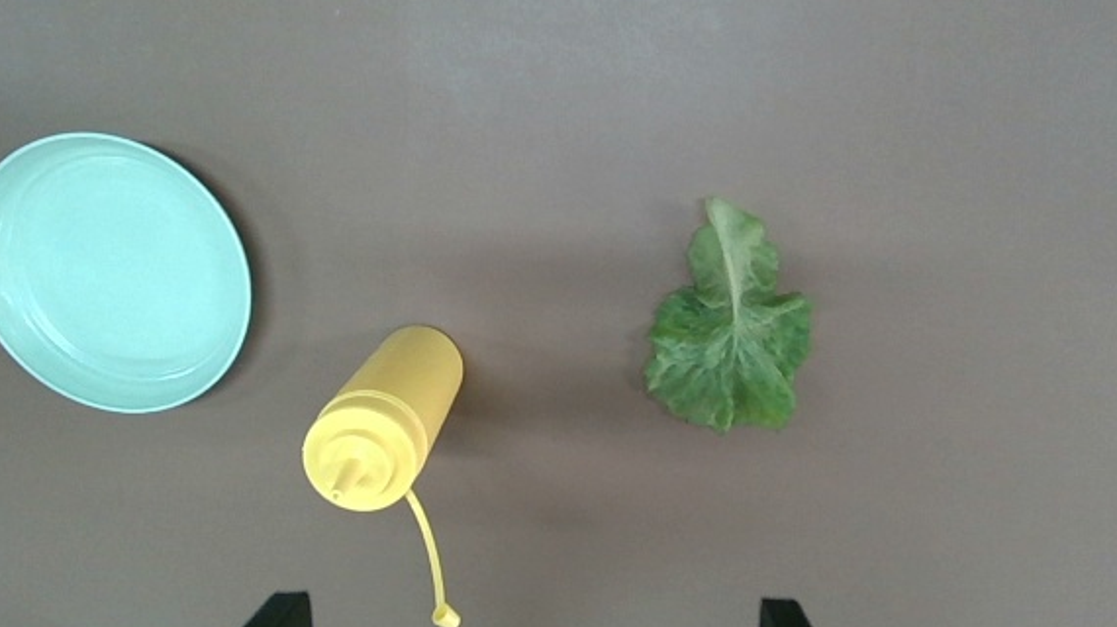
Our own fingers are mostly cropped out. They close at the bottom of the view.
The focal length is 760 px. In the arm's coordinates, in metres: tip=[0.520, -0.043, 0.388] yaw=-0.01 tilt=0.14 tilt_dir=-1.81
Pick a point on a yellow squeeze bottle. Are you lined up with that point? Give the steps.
Yellow squeeze bottle: at (383, 420)
Spot straight below the gripper: (589, 282)
Offset right in the image: about -0.106 m
Offset up in the image: about -0.043 m
Image right, in the arm's axes = (cos(yaw), sin(yaw)) = (cos(-0.01), sin(-0.01)) = (1.000, -0.010)
Image up, in the arm's axes = (-sin(yaw), cos(yaw)) = (0.010, 1.000)
Move = offset right * image right + offset up * image up = -0.106 * (1.000, -0.010) + (-0.043) * (0.010, 1.000) = (-0.106, -0.042) m
Goal = tip + move = (0.520, -0.043) + (-0.106, -0.042) = (0.414, -0.085) m
Length of the move = sqrt((-0.106)^2 + (-0.042)^2) = 0.114 m
Lined up (within 0.02 m)? 0.114 >= 0.02, so no
